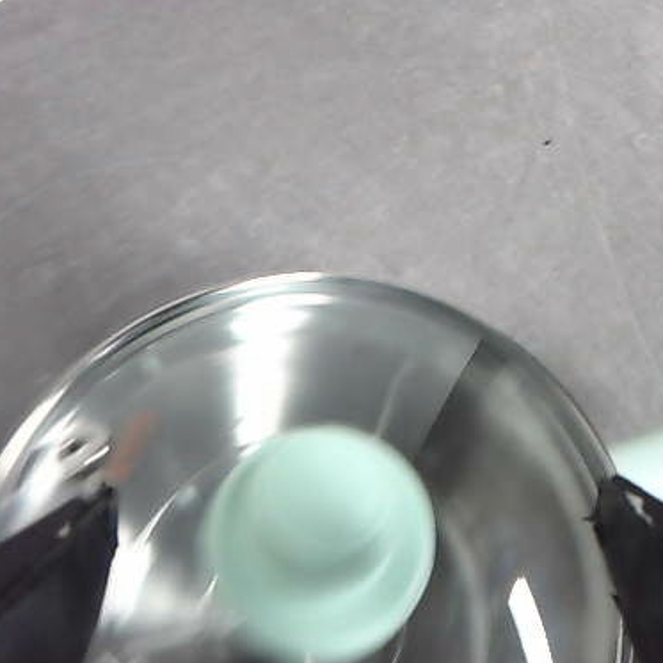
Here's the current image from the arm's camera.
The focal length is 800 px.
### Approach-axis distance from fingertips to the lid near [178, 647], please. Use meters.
around 0.057 meters

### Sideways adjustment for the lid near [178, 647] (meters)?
left by 0.047 meters

